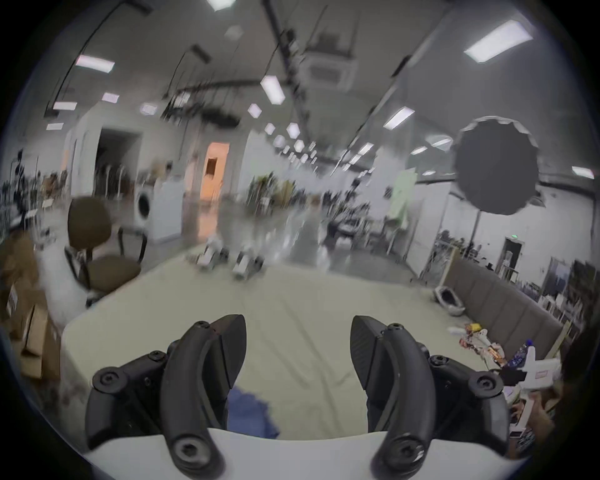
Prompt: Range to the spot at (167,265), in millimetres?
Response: roughly 844 millimetres

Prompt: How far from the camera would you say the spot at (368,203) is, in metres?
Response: roughly 5.859 metres

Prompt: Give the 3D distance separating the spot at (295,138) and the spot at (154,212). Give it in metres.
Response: roughly 5.556 metres

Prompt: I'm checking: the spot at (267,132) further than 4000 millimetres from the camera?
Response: yes

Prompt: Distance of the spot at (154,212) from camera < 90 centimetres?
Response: no

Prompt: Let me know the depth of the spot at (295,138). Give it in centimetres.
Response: roughly 582.6 centimetres

